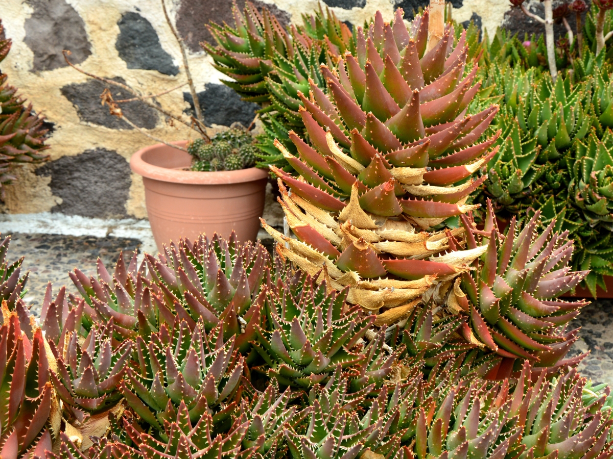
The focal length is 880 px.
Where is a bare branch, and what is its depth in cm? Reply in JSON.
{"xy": [128, 89], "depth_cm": 183.6}
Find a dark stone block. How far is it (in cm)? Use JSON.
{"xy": [100, 112], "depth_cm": 190.3}
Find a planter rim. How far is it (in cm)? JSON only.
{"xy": [190, 175], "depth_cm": 170.4}
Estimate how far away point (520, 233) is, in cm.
100.0
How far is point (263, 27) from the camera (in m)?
1.522
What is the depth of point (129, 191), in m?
1.973
